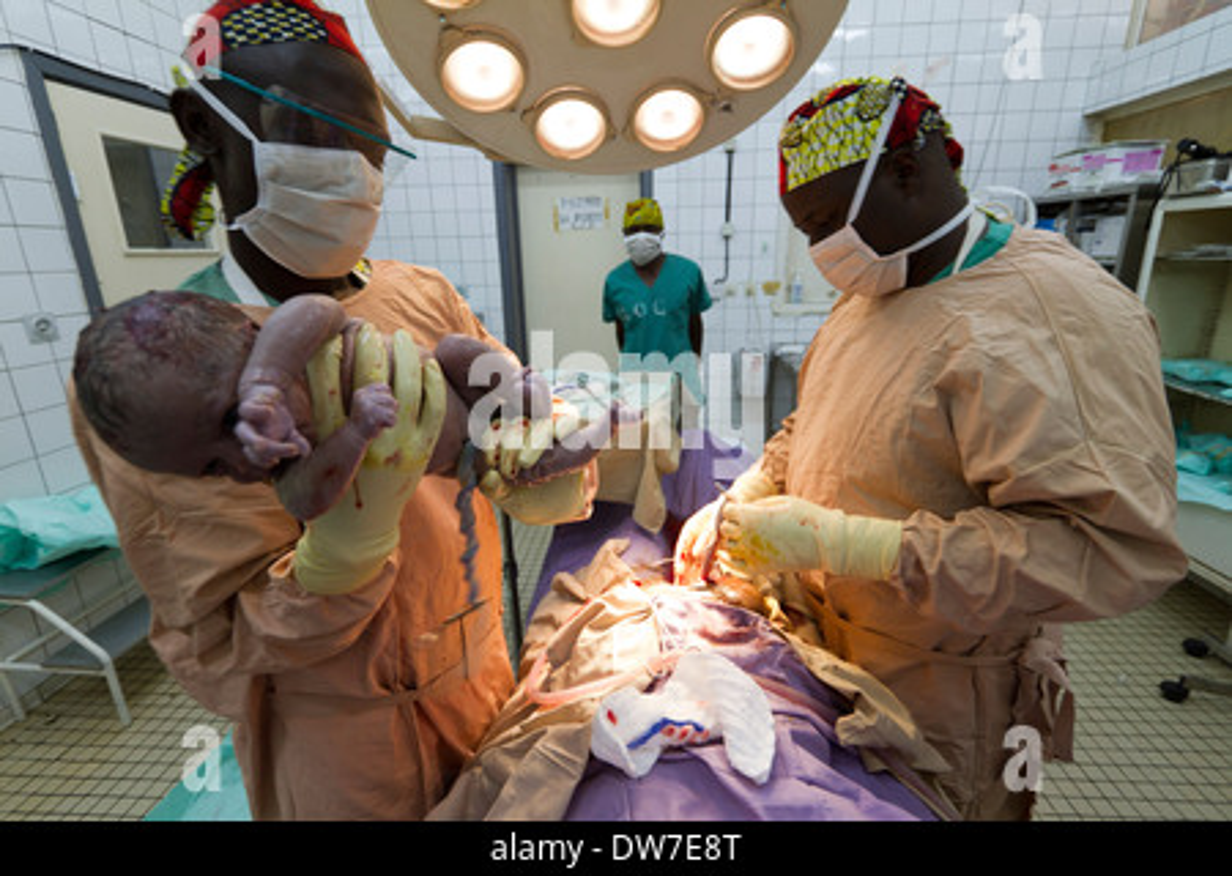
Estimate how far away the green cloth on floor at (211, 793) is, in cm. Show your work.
Edge pixels: (143, 819), (250, 819)
True size: about 34.9 cm
Size in the image = 250 - 143 = 107 px
Focal length: about 580 px
Depth = focal length * true size / size in the image = 580 * 34.9 / 107 = 189.2 cm
